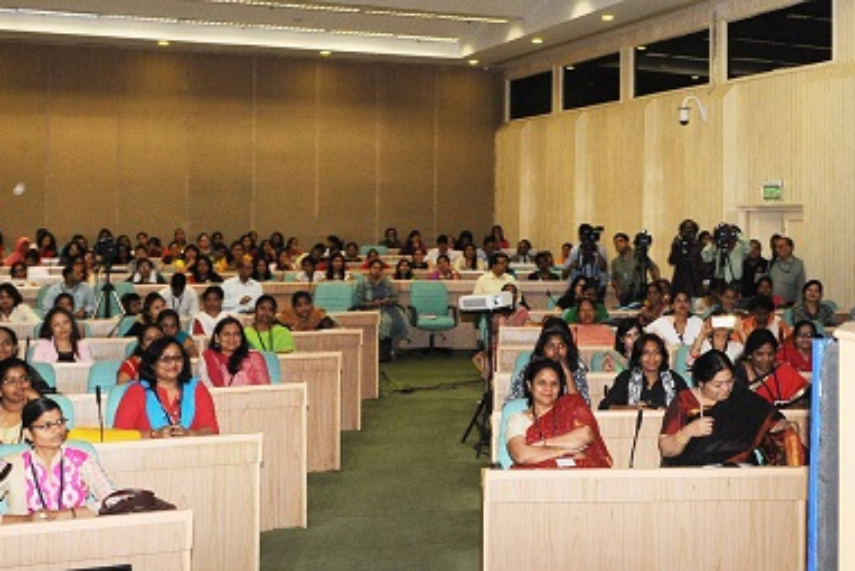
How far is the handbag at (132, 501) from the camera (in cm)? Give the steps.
Endpoints: (97, 512), (176, 505)
Actual size: about 27.1 cm
Apparent size = sqrt((176 - 97)^2 + (512 - 505)^2) = 79 px
Focal length: about 1320 px
Depth = focal length * actual size / apparent size = 1320 * 27.1 / 79 = 452.8 cm
